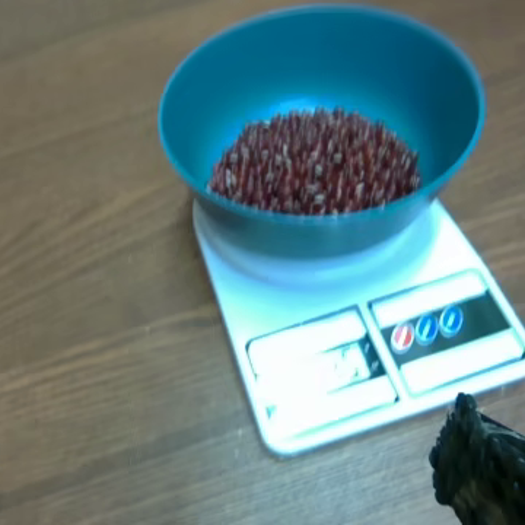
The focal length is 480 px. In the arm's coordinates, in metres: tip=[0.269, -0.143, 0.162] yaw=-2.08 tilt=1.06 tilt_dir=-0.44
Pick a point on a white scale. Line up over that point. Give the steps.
White scale: pixel (375, 330)
Where the gripper would land: (261, 524)
Gap right in the image: about 0.068 m
Gap up in the image: about 0.093 m
Image right, in the arm's axes = (cos(yaw), sin(yaw)) = (cos(-2.08), sin(-2.08)) = (-0.487, -0.873)
Image up, in the arm's axes = (-sin(yaw), cos(yaw)) = (0.873, -0.487)
Move = gap right * image right + gap up * image up = 0.068 * (-0.487, -0.873) + 0.093 * (0.873, -0.487) = (0.048, -0.105) m
Goal = tip + move = (0.269, -0.143) + (0.048, -0.105) = (0.317, -0.248) m
Length of the move = sqrt(0.048^2 + (-0.105)^2) = 0.115 m
Lined up before moving (within 0.02 m)? 0.115 >= 0.02, so no
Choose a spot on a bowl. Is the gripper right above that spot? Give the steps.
Bowl: pixel (349, 57)
Where the gripper would land: (261, 524)
Gap right in the image: about 0.072 m
Gap up in the image: about 0.258 m
Image right, in the arm's axes = (cos(yaw), sin(yaw)) = (cos(-2.08), sin(-2.08)) = (-0.487, -0.873)
Image up, in the arm's axes = (-sin(yaw), cos(yaw)) = (0.873, -0.487)
Move = gap right * image right + gap up * image up = 0.072 * (-0.487, -0.873) + 0.258 * (0.873, -0.487) = (0.190, -0.189) m
Goal = tip + move = (0.269, -0.143) + (0.190, -0.189) = (0.459, -0.332) m
Length of the move = sqrt(0.190^2 + (-0.189)^2) = 0.268 m
Lined up (within 0.02 m)? 0.268 >= 0.02, so no
